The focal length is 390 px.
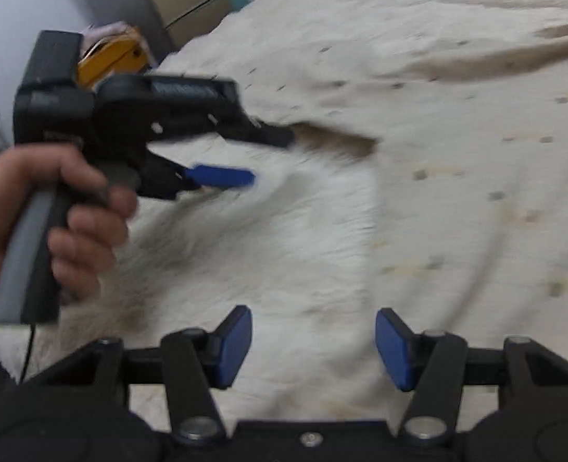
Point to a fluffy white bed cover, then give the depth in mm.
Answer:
(282, 228), 276 mm

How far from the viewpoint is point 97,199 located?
0.201m

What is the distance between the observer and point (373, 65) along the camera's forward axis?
1.300 feet

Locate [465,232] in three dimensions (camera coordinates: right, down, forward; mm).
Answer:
(115, 1, 226)

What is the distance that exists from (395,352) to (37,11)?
156.3 centimetres

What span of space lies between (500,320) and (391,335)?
117mm

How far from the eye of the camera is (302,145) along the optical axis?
0.336 meters

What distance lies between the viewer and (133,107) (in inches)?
7.24

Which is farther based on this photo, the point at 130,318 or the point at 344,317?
the point at 130,318

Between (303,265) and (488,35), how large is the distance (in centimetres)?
36.1

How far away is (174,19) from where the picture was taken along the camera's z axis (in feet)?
3.340

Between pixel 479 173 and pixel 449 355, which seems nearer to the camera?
pixel 449 355

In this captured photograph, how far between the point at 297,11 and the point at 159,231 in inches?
19.04

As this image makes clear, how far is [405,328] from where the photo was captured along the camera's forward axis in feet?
0.351

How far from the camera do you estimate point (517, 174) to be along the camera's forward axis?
0.242 metres

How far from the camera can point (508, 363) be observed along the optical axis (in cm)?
7.3

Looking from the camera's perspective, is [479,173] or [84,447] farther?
[479,173]

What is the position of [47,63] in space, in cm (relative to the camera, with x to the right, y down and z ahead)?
(-14.4, -9.8, 18.4)
